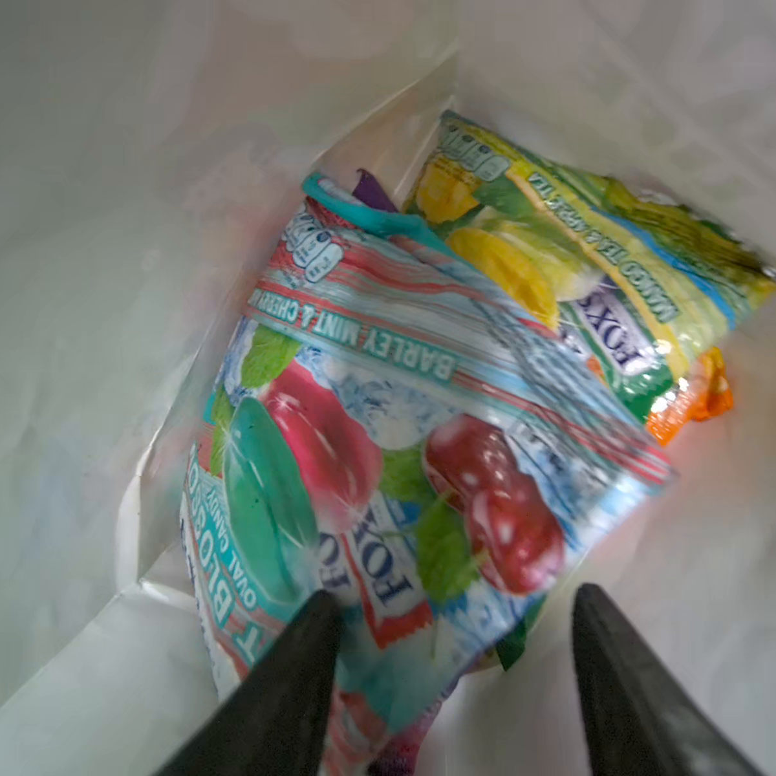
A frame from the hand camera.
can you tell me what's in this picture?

a few colorful fox's candy packets are piled up inside a pale, whitish container or bag, with two dark gripper fingers reaching in from the bottom.

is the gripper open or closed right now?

the gripper is open, with a clear gap between its two fingers.

In the left-right direction, how far is the teal packet at <404, 416> from the fingers, in centimetres? Round it. Tell me briefly.

Something like 1 centimetre left.

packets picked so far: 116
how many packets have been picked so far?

116 packets

To aim at the lime-green packet at <606, 269>, where should the TCP go, across and up or down, in centimetres? Round it. Tell me briefly.

About 5 centimetres right and 6 centimetres up.

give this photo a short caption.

a gripper reaching toward colorful packets of fruit-flavored candy.

